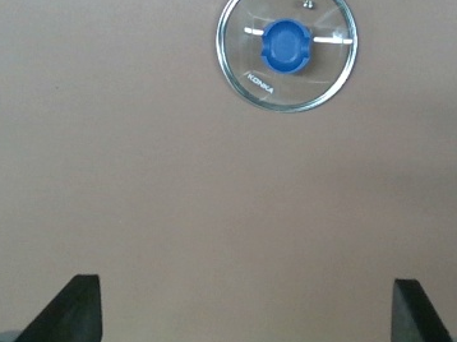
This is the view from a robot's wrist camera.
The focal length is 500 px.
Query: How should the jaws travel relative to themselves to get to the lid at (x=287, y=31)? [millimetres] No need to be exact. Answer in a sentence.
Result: To land the fingertips on the lid at (x=287, y=31), translate the gripper 20 mm right, 128 mm up and 409 mm forward.
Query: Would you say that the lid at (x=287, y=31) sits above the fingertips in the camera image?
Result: Yes.
